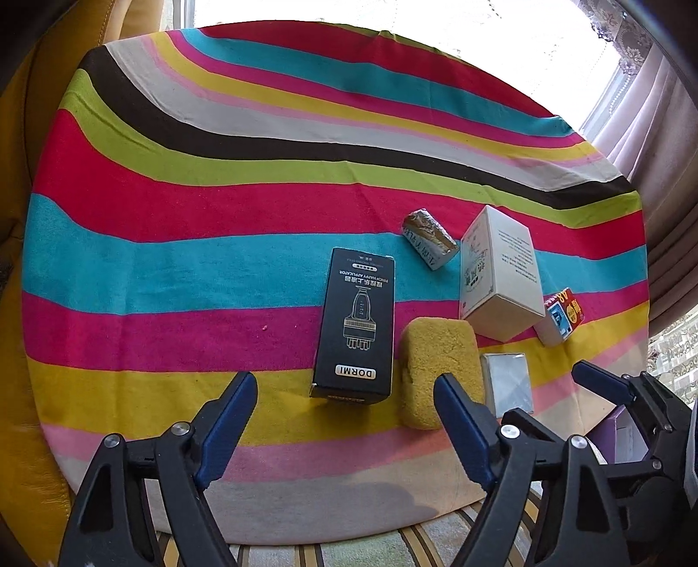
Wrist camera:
What's the camera's distance to the surface at <424, 148>? Round it.
=> 13 inches
the camera and the surface at <384, 287> less than 10 inches apart? (yes/no)
=> yes
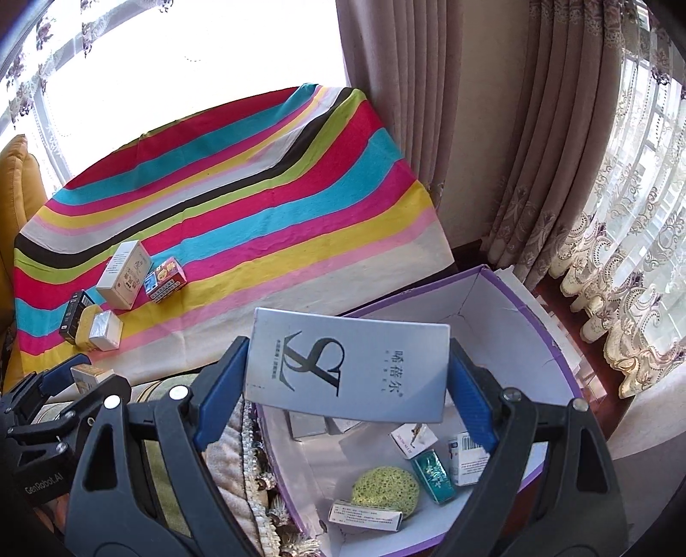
What's the camera's distance to the surface at <544, 99>? Round it.
=> 19 inches
the camera and the surface at <236, 167> less than 40 inches apart? (yes/no)
=> yes
